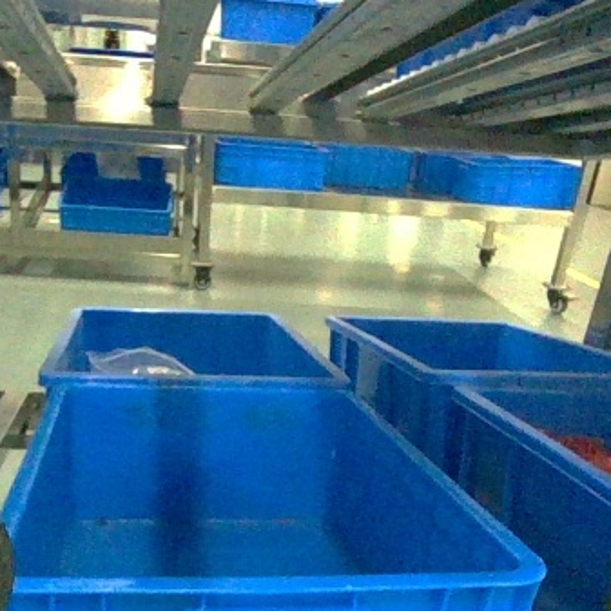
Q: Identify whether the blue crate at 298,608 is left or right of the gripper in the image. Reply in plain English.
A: The lateral correction needed for the blue crate at 298,608 is to the right.
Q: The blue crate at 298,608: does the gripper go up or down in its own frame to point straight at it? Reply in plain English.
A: In the gripper frame, the vertical direction toward the blue crate at 298,608 is down.
